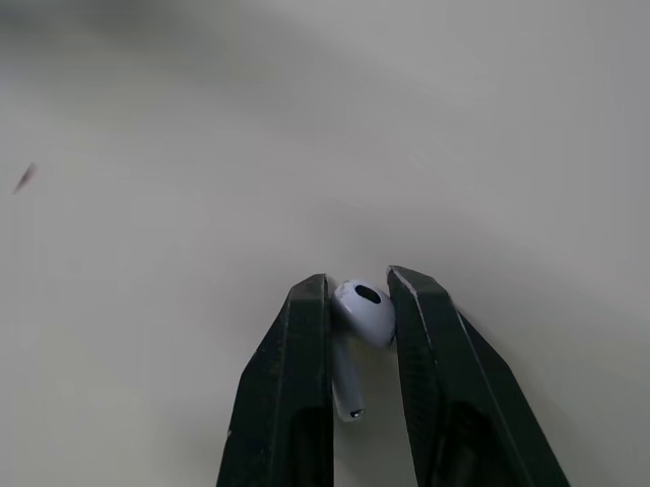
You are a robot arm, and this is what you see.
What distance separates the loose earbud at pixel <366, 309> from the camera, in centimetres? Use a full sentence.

In camera coordinates, the loose earbud at pixel <366, 309> has a depth of 8.7 cm.

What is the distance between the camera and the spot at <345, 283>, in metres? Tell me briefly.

The depth of the spot at <345, 283> is 0.091 m.

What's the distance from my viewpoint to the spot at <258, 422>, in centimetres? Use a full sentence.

The spot at <258, 422> lies at roughly 5.8 cm from the camera.

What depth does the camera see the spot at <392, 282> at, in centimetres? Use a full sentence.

The range from the camera to the spot at <392, 282> is 9.2 cm.

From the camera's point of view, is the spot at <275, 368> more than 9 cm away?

no

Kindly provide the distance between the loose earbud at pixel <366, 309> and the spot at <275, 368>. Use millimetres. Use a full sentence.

The vector from the loose earbud at pixel <366, 309> to the spot at <275, 368> has a length of 28 mm.

